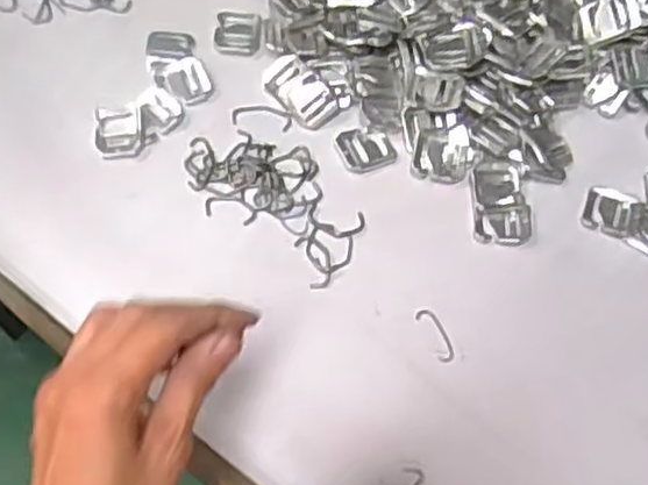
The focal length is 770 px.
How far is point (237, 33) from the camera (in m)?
0.525
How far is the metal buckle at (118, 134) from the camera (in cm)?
49.0
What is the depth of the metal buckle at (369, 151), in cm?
49.7
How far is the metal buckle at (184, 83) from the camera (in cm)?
51.1
